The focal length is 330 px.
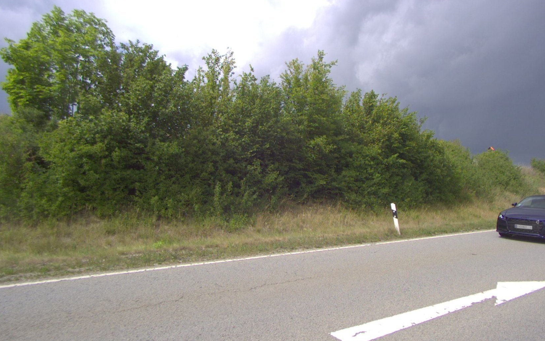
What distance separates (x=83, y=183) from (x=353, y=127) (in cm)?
1207

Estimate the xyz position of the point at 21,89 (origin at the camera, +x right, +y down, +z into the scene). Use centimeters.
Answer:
(-866, -267, 1118)

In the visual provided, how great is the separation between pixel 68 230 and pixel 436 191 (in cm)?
1865

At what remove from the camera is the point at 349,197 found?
48.1 feet

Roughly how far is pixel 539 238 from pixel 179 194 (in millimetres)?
11158

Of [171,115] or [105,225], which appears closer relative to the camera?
[105,225]

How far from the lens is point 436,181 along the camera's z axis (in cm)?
1883

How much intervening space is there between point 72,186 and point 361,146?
1218cm

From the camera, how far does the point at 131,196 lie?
33.1 feet

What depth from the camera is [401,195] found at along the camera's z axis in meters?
16.9

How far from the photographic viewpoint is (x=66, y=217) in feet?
28.4

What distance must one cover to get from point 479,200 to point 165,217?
2114cm

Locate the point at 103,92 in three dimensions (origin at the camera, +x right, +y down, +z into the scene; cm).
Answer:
(-543, -242, 1049)

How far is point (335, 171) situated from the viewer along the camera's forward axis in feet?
51.4

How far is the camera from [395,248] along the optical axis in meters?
7.77

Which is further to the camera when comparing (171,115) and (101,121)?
(171,115)

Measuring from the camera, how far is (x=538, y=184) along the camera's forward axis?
3272 cm

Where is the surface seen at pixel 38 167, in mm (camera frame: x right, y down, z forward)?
(-6861, -79, 9438)

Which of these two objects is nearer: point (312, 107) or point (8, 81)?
point (8, 81)

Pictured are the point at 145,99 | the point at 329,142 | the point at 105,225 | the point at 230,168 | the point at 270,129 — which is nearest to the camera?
the point at 105,225

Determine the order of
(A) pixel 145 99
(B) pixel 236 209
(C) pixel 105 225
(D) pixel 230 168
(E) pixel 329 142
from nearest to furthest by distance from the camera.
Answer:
(C) pixel 105 225
(A) pixel 145 99
(B) pixel 236 209
(D) pixel 230 168
(E) pixel 329 142

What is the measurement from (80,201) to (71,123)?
350cm

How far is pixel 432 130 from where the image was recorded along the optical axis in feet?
64.8
